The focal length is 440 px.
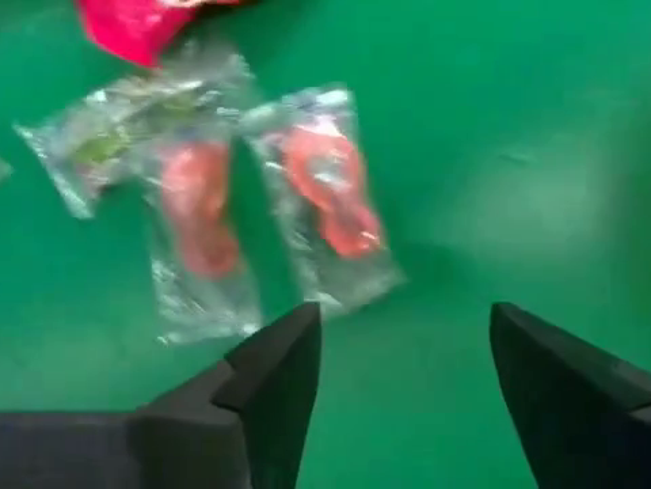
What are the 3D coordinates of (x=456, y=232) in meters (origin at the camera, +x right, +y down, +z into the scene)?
(0.047, -0.004, 0.154)

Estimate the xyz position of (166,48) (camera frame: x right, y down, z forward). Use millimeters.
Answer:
(-53, -66, 154)

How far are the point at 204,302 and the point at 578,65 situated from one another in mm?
157

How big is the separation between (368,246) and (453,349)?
0.050m

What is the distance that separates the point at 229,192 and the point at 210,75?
40mm

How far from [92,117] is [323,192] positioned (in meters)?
0.086

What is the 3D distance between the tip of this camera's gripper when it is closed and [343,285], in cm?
5.3

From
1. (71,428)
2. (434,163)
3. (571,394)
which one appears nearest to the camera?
(71,428)

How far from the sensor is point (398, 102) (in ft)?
0.495

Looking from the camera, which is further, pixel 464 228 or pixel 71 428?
pixel 464 228

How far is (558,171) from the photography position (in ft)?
0.484

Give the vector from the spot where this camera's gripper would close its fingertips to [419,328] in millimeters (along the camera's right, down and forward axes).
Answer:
(13, 11, 51)

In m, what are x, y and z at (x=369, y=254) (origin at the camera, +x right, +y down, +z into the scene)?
(0.016, 0.004, 0.156)

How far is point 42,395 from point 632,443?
0.631ft

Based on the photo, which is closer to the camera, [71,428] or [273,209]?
[71,428]

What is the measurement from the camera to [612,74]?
143mm

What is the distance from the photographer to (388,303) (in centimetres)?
15.9

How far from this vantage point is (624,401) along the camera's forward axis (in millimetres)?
56

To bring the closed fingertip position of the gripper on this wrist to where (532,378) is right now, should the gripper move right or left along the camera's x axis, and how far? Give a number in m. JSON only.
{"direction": "right", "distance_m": 0.018}

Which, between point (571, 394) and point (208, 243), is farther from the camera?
point (208, 243)

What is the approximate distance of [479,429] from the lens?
16.1 centimetres

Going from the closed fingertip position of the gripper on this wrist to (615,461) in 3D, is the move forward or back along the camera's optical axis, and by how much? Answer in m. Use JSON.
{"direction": "back", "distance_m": 0.051}

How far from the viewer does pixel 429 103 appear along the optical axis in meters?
0.150

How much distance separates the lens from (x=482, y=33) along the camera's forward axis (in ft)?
0.477

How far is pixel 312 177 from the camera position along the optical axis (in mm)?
140

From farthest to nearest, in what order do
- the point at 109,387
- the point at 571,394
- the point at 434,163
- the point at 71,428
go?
the point at 109,387 → the point at 434,163 → the point at 571,394 → the point at 71,428

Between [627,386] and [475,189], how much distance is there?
0.101 meters
